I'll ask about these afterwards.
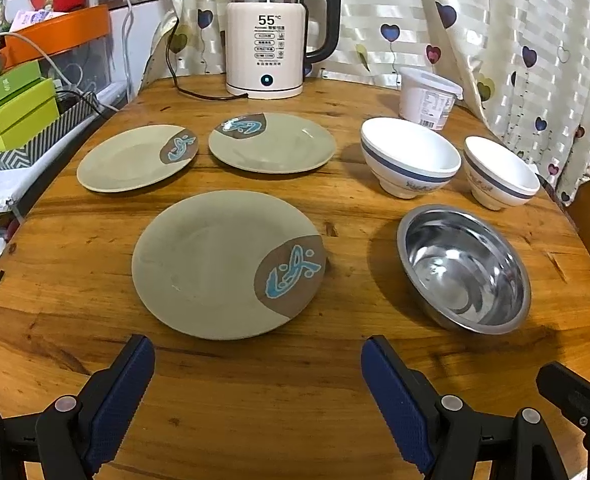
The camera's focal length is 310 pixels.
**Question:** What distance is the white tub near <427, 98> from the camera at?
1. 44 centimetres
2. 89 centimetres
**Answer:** 1

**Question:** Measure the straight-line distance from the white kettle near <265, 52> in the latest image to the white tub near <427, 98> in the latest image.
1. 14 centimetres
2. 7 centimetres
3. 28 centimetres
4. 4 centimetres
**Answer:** 3

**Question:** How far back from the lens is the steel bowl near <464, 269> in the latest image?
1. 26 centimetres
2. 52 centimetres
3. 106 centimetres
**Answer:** 1

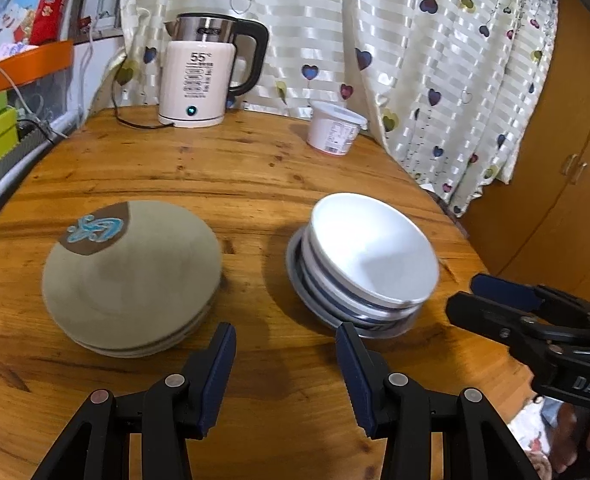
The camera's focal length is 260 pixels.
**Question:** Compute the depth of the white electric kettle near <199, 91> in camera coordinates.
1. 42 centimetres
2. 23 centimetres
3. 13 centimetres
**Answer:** 1

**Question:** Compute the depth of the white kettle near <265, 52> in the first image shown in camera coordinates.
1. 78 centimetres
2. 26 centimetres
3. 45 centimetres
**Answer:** 3

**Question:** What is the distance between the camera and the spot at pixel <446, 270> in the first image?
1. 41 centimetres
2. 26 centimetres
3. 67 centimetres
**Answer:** 2

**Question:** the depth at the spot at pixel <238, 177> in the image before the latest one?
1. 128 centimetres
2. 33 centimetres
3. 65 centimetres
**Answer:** 2

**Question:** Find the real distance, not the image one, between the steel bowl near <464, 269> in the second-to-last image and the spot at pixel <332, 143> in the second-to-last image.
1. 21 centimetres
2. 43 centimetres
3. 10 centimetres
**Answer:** 1

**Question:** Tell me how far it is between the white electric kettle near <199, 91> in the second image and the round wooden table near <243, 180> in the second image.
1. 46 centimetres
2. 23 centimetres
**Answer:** 2

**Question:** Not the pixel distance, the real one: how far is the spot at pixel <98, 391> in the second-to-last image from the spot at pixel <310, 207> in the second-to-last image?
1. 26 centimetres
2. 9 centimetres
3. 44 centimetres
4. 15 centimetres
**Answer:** 1

